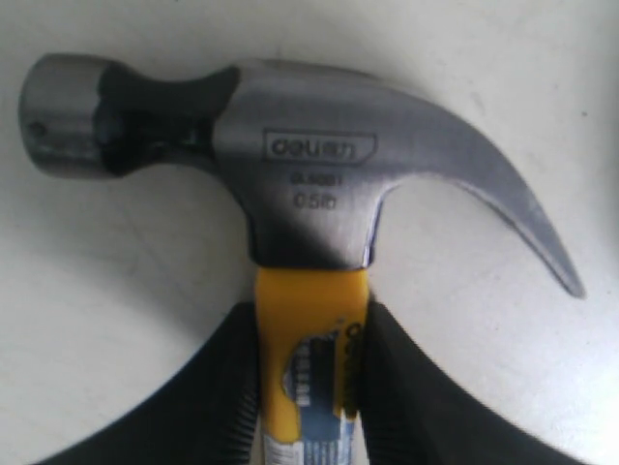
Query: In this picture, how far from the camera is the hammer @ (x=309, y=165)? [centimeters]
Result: That's 8.0 cm.
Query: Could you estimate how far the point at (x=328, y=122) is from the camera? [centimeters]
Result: 7.9 cm.
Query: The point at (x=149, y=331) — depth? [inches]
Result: I'd say 4.7 in.
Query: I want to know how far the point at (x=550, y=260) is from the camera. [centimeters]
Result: Looks like 11.2 cm.
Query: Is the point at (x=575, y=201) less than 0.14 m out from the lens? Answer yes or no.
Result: yes
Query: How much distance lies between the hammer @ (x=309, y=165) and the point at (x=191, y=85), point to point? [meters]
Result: About 0.025 m.
